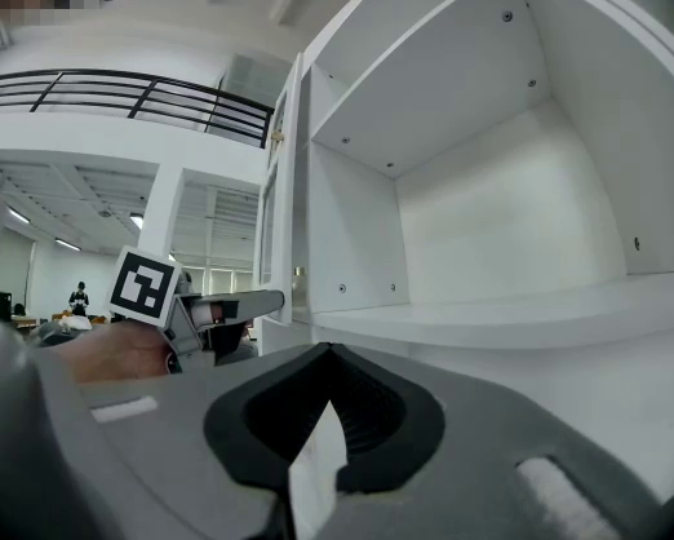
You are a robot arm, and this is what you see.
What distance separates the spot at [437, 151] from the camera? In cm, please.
Around 34 centimeters
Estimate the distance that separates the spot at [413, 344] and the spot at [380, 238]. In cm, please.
Around 23 centimeters
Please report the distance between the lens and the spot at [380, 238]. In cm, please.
Around 37 centimeters
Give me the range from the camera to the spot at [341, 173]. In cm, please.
Around 34 centimeters
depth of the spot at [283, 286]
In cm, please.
Around 26 centimeters
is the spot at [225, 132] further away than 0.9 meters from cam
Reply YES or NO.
YES
